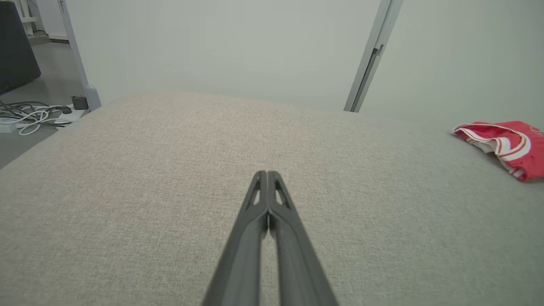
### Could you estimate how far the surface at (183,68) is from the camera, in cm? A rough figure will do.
74 centimetres

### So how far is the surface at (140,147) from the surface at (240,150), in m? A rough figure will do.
0.13 metres

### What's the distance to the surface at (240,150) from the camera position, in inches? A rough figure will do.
11 inches

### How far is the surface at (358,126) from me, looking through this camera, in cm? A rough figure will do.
41 centimetres

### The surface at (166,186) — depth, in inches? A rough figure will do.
9 inches

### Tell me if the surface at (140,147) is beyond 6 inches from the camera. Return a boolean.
True

